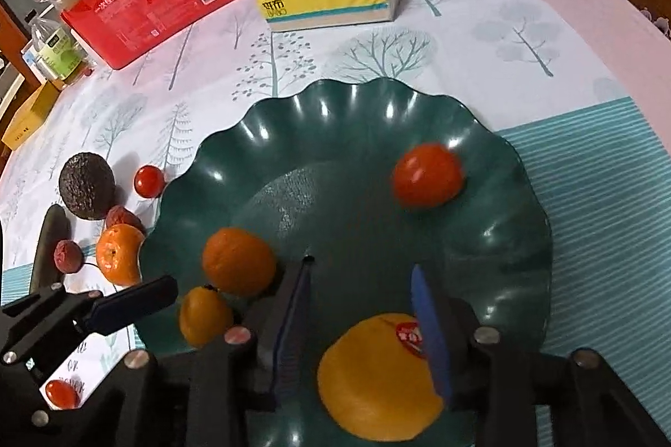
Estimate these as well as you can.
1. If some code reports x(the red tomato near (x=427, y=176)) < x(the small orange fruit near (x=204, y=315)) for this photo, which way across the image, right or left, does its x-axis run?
Left.
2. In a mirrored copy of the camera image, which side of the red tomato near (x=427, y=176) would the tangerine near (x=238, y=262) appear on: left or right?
Right.
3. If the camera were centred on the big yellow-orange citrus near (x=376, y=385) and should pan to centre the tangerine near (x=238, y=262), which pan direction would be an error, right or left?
Right.
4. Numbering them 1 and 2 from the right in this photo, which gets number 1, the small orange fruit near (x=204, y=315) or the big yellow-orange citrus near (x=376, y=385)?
The big yellow-orange citrus.
